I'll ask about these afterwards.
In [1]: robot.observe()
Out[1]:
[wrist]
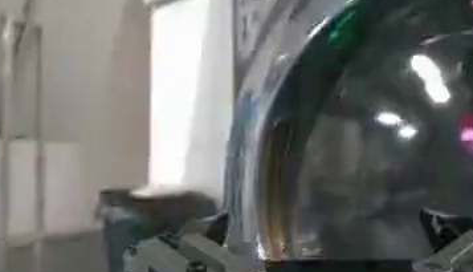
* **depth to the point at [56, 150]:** 3.20 meters.
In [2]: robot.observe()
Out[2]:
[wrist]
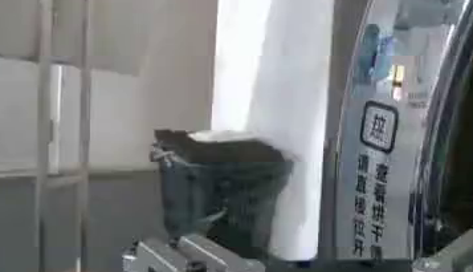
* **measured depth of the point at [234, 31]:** 1.81 meters.
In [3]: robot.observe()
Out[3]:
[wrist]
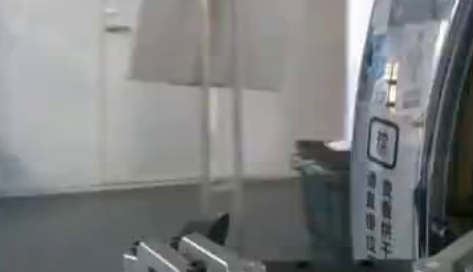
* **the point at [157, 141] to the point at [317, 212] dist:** 1.69 meters.
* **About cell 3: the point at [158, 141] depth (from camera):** 3.13 meters.
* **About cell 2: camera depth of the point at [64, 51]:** 1.31 meters.
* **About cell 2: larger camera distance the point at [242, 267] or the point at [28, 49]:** The point at [28, 49].
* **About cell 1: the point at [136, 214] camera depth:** 1.78 meters.
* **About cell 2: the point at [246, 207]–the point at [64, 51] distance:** 0.83 meters.
